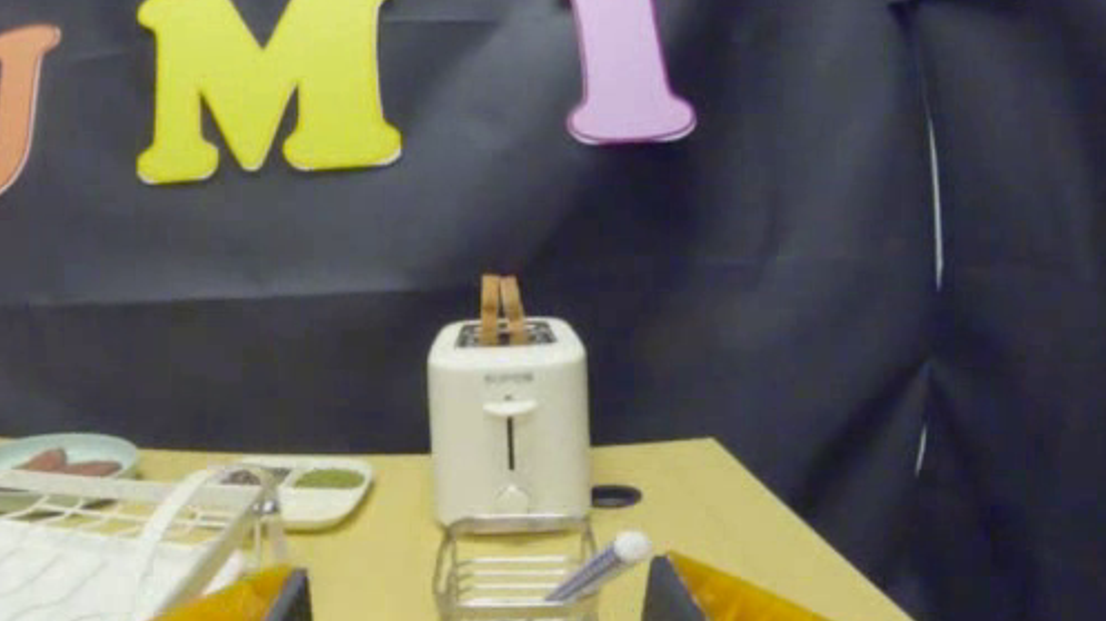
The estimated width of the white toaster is 11.6 centimeters.
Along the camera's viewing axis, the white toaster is 51.7 centimeters out.
